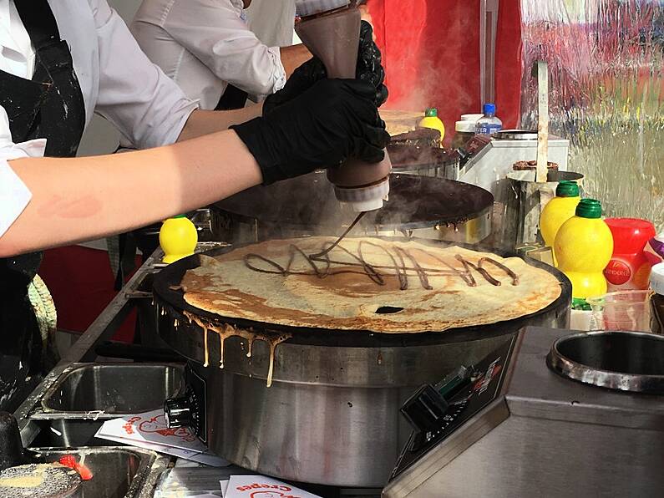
How much does the round crepe griddle near (x=344, y=337) measure along its longest side? Answer: 0.38 m
How wide does the hand have to open to take the condiment bottle near (x=585, y=250)? Answer: 0.07 m
What distance separates the crepe near (x=368, y=287) from the camera? Answer: 1.28 m
So how long's the condiment bottle near (x=585, y=250)? Answer: 0.11 m
How far away does the condiment bottle near (x=585, y=250) sit from the point where this was shot? Answer: 1.38 m
